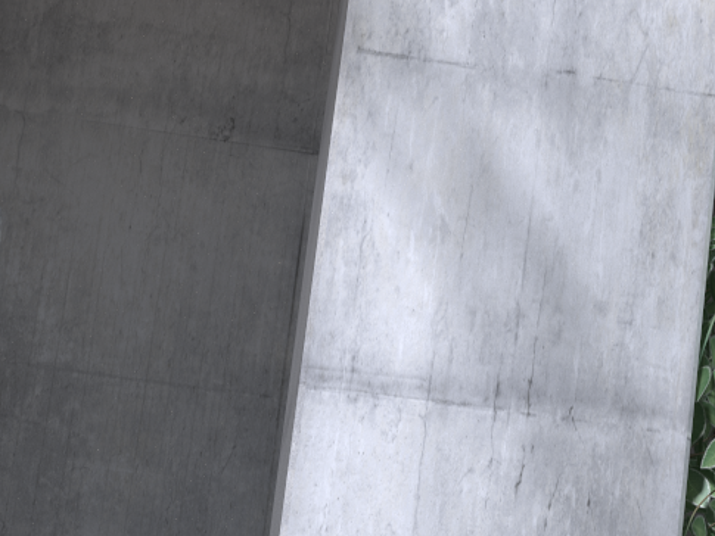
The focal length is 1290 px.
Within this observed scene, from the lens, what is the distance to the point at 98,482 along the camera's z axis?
15.1 feet

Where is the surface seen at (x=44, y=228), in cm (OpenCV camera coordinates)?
(-115, -14, 485)

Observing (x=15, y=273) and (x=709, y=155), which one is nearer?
(x=709, y=155)

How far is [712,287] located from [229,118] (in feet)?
11.7

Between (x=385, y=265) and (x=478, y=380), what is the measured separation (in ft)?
0.50

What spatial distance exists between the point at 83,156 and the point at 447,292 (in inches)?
149

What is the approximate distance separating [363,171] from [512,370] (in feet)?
0.84

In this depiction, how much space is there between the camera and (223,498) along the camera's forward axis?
4.62 meters

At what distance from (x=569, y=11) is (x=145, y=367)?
137 inches

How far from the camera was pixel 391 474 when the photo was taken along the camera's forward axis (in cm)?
129

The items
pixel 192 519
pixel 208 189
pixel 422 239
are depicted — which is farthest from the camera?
pixel 208 189

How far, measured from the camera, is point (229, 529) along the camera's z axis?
181 inches

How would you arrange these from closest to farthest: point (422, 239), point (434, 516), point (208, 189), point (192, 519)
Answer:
point (434, 516) < point (422, 239) < point (192, 519) < point (208, 189)

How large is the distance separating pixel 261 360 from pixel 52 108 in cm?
123

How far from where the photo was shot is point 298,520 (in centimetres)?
127

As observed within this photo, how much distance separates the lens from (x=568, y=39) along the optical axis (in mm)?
1447

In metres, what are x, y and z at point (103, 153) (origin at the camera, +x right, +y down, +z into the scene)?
(-0.95, -0.42, 4.96)

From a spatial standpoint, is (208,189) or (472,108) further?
(208,189)

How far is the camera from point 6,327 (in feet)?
15.5

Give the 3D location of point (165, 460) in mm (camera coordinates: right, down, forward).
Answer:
(-696, 690, 4644)

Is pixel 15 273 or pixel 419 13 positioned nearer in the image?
pixel 419 13

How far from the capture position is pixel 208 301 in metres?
4.83

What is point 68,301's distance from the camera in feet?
15.7
